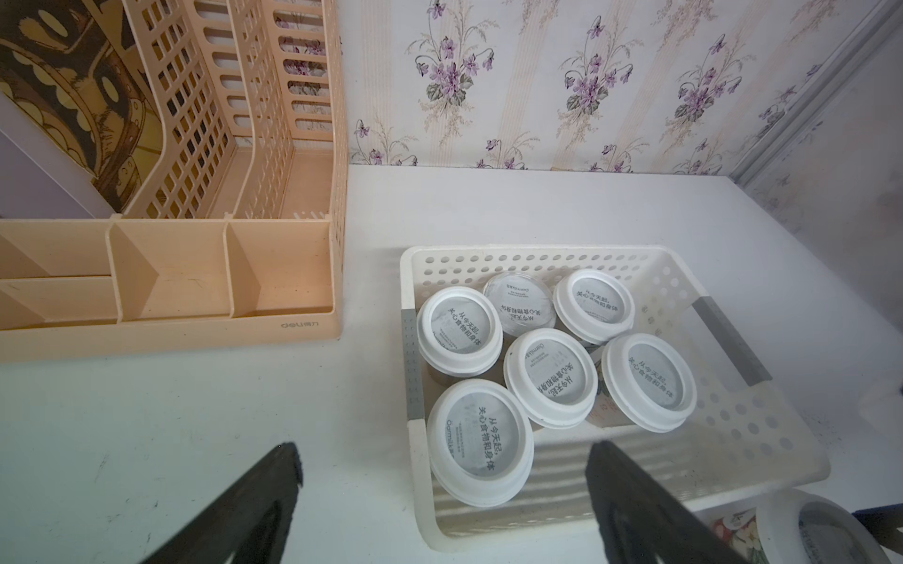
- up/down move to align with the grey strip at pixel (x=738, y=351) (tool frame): Down 3.5 in.
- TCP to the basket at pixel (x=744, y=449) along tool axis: 4.5 in.
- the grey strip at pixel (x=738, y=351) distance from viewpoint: 10.8 in.
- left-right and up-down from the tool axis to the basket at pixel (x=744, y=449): Right 10.0 in, then down 6.1 in.
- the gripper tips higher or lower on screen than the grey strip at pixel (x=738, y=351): Lower.
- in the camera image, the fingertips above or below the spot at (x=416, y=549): Above.
